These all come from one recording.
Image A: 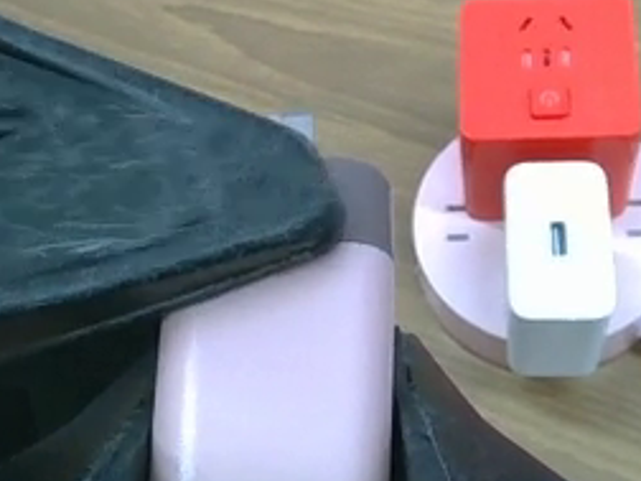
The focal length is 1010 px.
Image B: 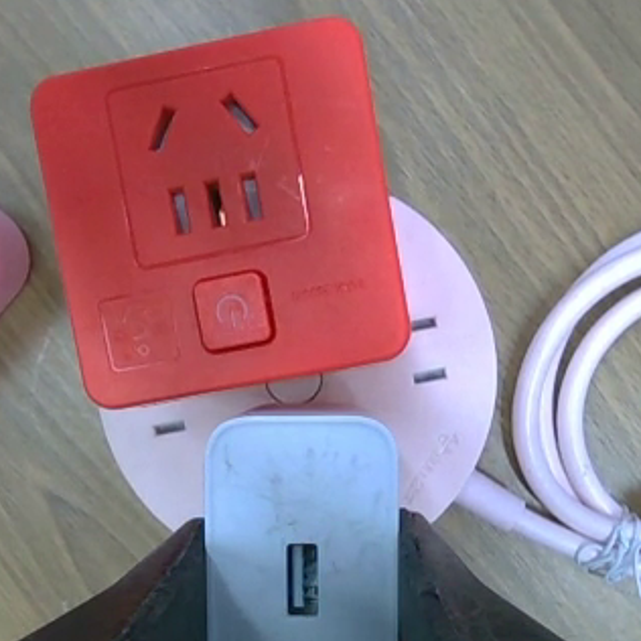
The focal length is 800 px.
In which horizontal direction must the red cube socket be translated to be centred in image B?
right

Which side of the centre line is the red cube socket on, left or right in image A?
right

